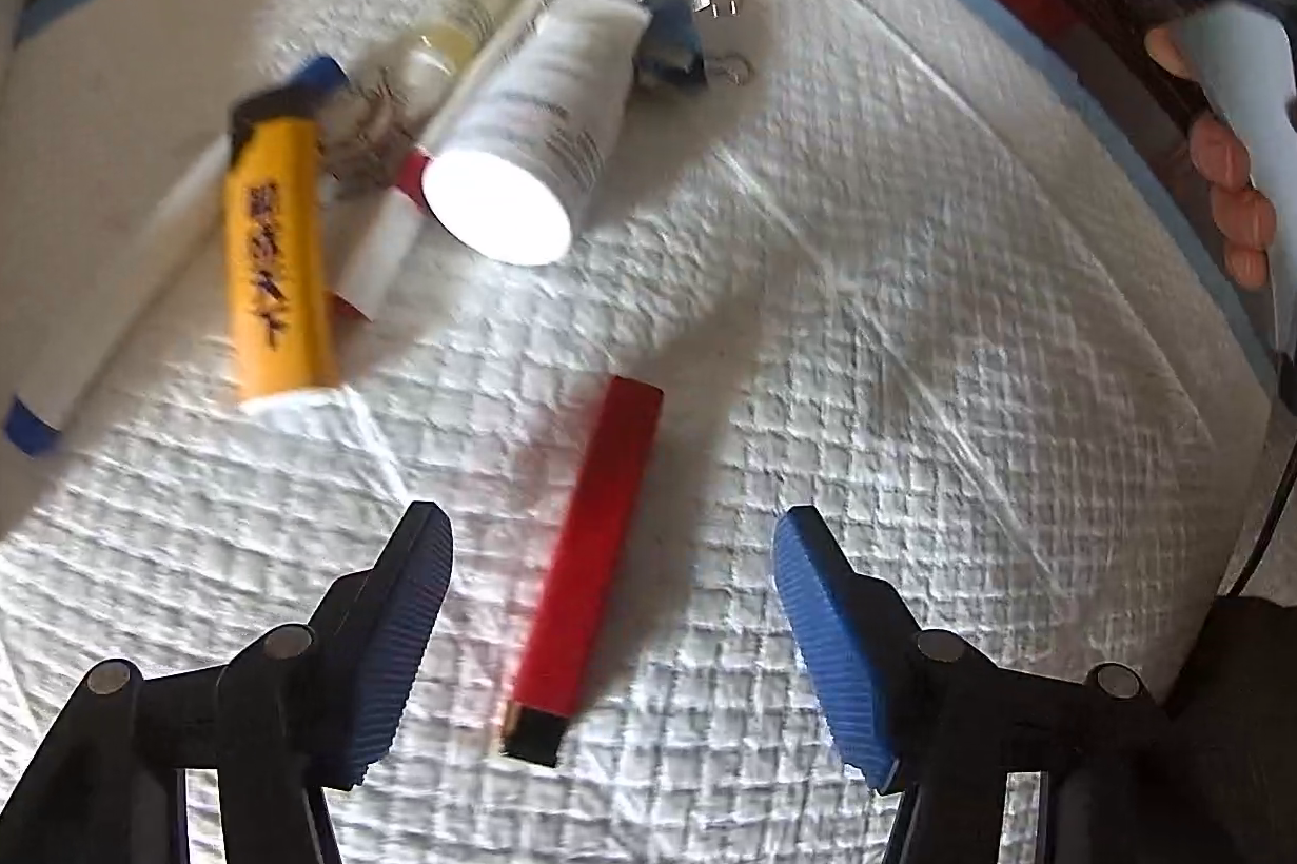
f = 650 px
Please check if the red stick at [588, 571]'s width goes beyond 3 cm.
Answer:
nope
